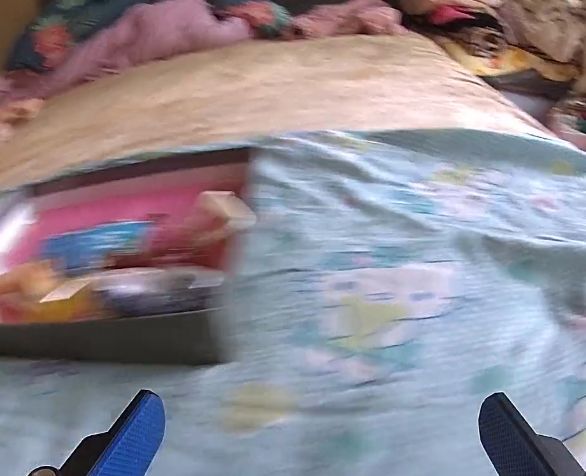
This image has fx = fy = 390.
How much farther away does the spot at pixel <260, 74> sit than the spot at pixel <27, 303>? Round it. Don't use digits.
fifty-eight centimetres
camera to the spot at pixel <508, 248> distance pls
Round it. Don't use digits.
twenty-five centimetres
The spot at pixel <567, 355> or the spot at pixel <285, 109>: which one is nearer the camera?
the spot at pixel <567, 355>
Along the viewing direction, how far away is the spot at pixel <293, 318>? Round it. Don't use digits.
twenty-two centimetres
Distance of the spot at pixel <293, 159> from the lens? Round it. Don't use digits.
forty-one centimetres
